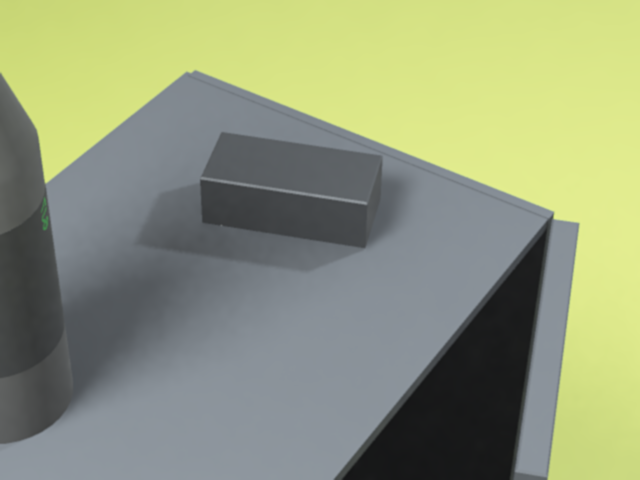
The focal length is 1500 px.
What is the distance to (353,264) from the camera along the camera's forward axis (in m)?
0.731

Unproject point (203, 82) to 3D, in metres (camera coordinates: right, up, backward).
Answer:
(-0.066, 0.089, -0.845)

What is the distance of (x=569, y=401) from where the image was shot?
1405 millimetres

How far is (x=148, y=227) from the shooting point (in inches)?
29.50

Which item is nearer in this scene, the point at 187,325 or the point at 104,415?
the point at 104,415

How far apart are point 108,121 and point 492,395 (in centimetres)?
96.0

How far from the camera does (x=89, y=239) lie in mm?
742

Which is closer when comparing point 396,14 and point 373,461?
point 373,461

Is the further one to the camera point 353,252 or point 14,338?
point 353,252

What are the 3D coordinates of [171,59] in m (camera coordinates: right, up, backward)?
(-0.181, 0.220, -1.822)

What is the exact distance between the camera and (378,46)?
6.067ft

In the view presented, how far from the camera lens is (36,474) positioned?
0.629 m

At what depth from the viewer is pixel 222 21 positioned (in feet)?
6.192

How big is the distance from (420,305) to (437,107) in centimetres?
106.6

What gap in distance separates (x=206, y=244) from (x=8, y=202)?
7.41 inches

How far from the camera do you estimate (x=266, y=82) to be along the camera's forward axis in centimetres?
178.8
